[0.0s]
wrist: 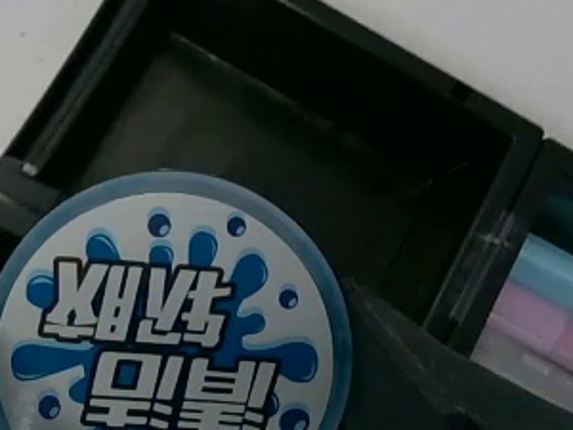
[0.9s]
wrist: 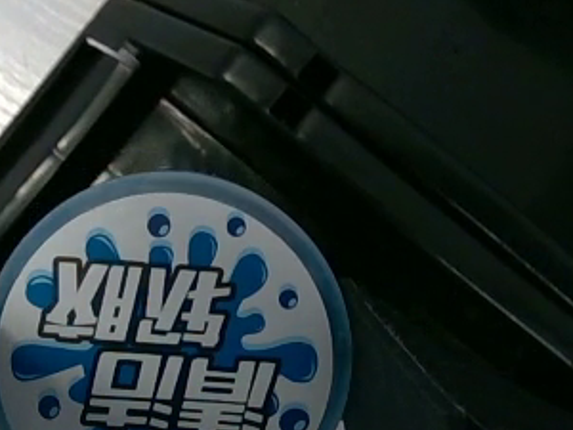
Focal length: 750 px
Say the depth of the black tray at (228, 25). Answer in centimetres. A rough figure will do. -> 17 centimetres
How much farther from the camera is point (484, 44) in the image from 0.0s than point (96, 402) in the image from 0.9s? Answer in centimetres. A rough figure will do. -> 26 centimetres
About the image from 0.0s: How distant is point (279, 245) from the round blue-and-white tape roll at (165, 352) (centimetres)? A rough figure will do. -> 3 centimetres
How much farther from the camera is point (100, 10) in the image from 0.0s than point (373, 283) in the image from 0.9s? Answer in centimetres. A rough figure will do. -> 13 centimetres
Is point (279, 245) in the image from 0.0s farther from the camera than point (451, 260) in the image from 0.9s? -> no
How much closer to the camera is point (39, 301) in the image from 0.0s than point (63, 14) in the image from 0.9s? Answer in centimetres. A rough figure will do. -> 11 centimetres
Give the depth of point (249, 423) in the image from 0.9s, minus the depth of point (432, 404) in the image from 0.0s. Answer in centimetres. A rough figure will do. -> 4 centimetres
